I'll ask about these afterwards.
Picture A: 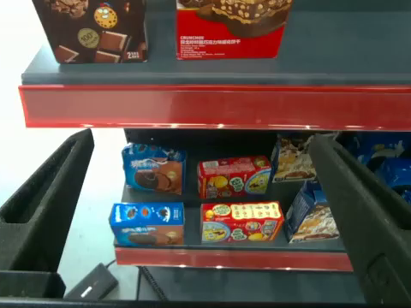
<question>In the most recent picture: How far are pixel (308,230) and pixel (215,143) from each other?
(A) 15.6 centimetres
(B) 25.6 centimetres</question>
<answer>B</answer>
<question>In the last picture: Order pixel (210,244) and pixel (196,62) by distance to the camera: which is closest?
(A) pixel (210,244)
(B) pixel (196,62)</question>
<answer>B</answer>
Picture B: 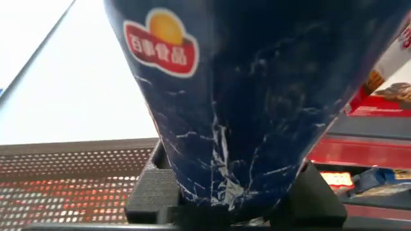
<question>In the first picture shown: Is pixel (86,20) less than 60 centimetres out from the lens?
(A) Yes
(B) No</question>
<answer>A</answer>
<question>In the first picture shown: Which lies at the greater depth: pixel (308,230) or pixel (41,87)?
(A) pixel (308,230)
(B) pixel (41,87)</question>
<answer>A</answer>
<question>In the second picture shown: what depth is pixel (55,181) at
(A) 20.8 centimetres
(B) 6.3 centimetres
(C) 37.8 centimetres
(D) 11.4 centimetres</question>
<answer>C</answer>
